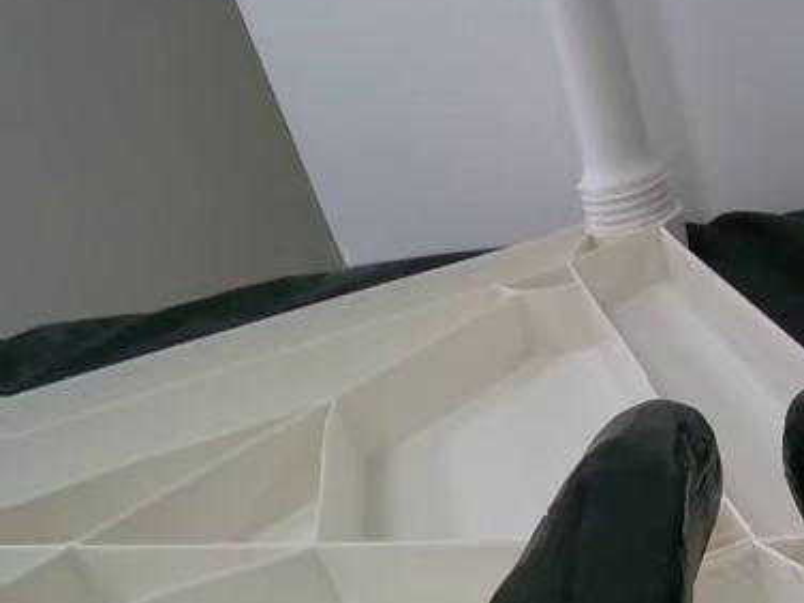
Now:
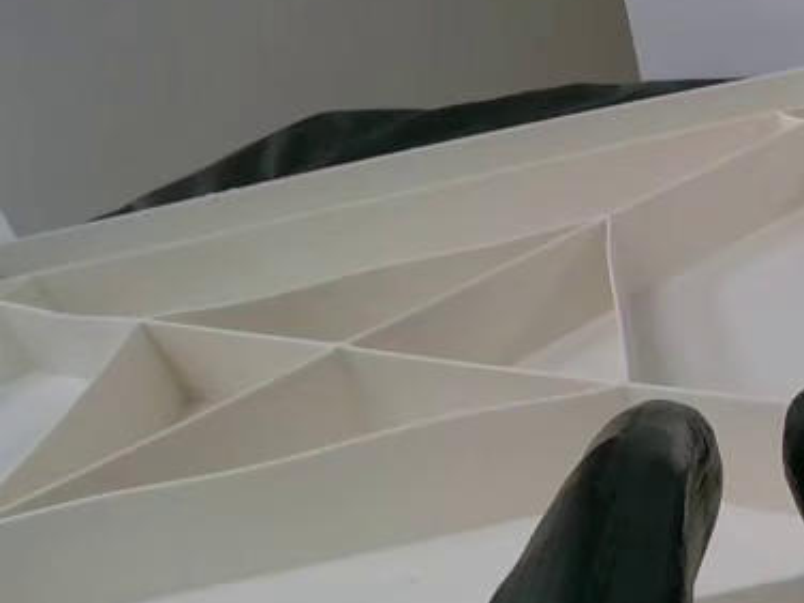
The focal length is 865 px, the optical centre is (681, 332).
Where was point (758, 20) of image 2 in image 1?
[492, 201]
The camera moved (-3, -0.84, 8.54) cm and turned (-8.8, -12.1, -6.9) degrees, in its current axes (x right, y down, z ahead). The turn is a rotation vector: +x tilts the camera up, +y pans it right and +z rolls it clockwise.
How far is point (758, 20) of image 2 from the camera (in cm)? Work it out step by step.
In image 1: (492, 201)
Lens distortion: small
Corrected for the turn = (492, 201) rotated by (8.8, 12.1, 6.9) degrees = (699, 54)
Disparity in x = 699 − 758 = -59 px
Pixels from centre = 699 − 681 = 18 px
Depth = (focal length × move right − pixels from centre × move ahead) / disparity = (865 × (-3) − 18 × 8.54) / (-59) = (-2595 − 153.72) / (-59) = -2748.72 / (-59) = 46.6 cm
